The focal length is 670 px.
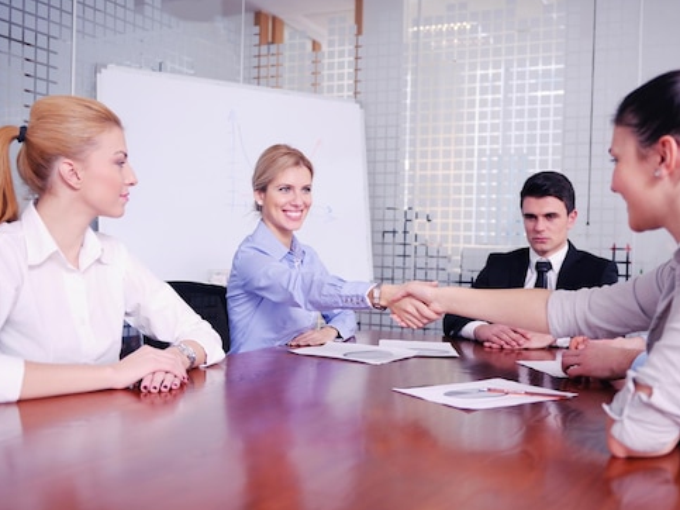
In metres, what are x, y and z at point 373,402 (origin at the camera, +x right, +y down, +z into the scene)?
(0.07, 0.32, 1.45)

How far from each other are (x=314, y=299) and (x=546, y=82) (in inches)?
114

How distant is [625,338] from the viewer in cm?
239

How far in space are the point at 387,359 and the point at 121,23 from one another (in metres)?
3.20

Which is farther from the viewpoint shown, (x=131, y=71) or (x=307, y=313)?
(x=131, y=71)

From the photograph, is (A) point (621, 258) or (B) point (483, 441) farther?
(A) point (621, 258)

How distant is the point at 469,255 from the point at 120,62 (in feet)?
8.58

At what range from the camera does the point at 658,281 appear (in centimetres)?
156

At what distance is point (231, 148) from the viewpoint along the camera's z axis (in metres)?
4.33

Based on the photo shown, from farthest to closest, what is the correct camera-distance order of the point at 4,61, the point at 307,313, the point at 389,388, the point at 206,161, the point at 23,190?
the point at 206,161, the point at 4,61, the point at 307,313, the point at 23,190, the point at 389,388

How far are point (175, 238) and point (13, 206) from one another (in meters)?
2.21

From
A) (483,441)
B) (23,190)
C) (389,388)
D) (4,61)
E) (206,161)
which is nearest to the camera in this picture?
(483,441)

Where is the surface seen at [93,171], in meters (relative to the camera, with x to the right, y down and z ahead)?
(-0.70, -0.24, 1.97)

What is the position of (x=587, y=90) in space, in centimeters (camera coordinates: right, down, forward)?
(164, -109, 441)

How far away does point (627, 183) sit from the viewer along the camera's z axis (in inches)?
51.9

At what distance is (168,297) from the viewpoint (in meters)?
2.08

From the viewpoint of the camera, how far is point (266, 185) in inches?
119

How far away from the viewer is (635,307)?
1.61 meters

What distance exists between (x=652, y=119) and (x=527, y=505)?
78 centimetres

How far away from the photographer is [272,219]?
9.87 ft

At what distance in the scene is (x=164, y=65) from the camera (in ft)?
14.9

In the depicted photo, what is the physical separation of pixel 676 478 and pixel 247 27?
494 cm
